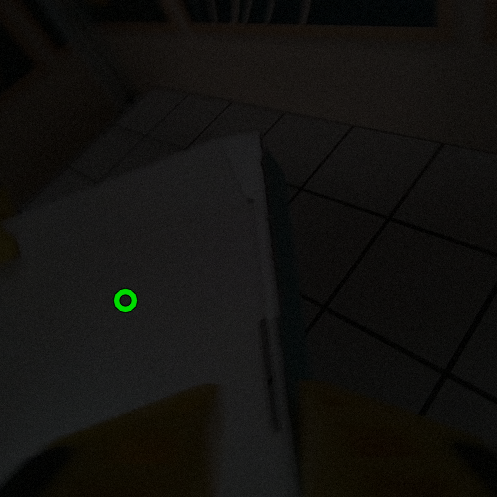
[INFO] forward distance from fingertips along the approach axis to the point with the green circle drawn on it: 94 mm
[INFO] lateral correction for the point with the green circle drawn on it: left
